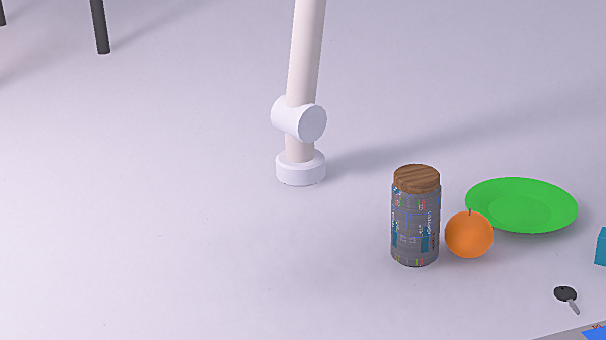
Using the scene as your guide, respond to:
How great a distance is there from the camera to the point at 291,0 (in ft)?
7.057

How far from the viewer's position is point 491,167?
4.220 ft

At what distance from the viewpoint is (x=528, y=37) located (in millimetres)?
1823

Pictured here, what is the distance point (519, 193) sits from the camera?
119.9 cm

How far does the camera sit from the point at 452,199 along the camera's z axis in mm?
1202

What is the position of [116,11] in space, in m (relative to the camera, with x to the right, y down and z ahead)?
(-0.481, -0.409, 2.115)

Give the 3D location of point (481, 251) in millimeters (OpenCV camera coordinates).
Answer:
(229, 104, 1044)

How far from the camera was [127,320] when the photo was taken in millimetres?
983

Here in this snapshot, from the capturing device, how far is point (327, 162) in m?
1.323

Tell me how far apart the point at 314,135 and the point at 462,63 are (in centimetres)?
59.1

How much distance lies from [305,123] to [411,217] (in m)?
0.266

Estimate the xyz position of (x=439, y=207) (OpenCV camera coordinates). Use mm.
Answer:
(171, 48, 1024)

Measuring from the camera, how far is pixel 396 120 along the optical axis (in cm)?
145.5

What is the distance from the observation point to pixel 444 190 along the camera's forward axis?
122.7 centimetres

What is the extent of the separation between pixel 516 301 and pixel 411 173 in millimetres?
198
